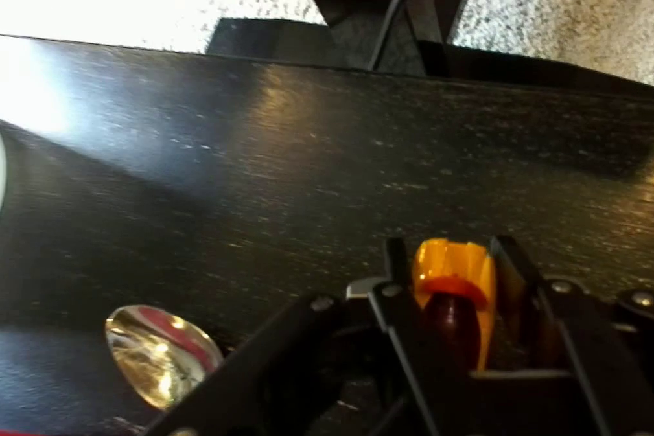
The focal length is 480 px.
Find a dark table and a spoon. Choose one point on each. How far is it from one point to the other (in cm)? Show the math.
Dark table: at (310, 172), depth ≈ 25.9 cm
Spoon: at (161, 357), depth ≈ 23.0 cm
Gap across the image ≈ 11.5 cm
Depth gap = 25.9 − 23.0 = 2.9 cm
Straight-line distance = √(gap across the image² + depth gap²) = √(11.5² + 2.9²) = 11.9 cm
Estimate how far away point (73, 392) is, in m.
0.264
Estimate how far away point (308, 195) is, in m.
0.256
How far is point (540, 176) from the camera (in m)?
0.222
